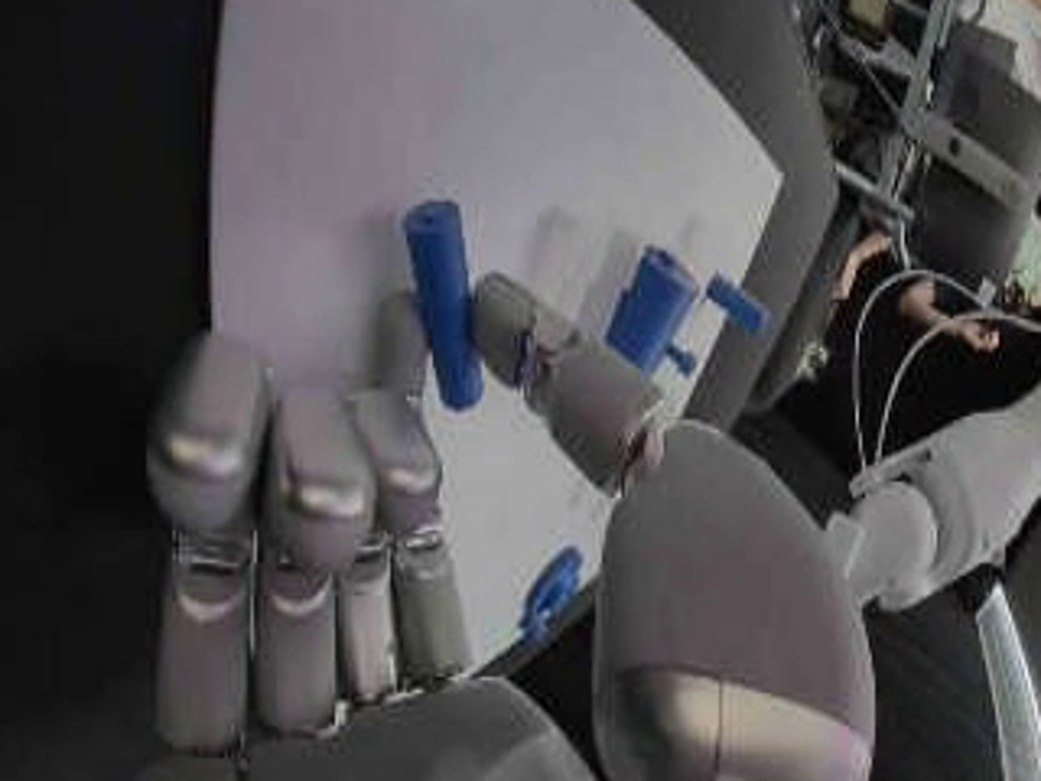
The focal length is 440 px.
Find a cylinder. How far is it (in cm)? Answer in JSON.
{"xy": [447, 301], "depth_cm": 11.3}
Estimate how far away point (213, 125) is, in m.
0.07
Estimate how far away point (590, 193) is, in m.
0.15
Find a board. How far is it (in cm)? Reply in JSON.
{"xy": [392, 14], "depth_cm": 7.9}
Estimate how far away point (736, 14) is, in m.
0.15
